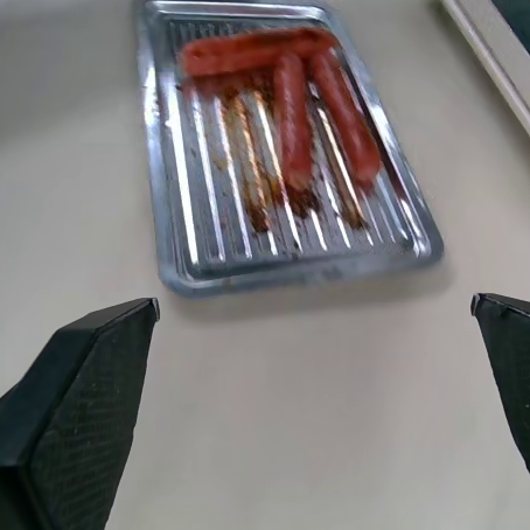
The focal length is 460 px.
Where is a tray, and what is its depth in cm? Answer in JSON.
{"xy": [230, 229], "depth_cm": 22.5}
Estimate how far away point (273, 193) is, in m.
0.243
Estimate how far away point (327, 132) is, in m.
0.269
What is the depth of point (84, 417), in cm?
6.6
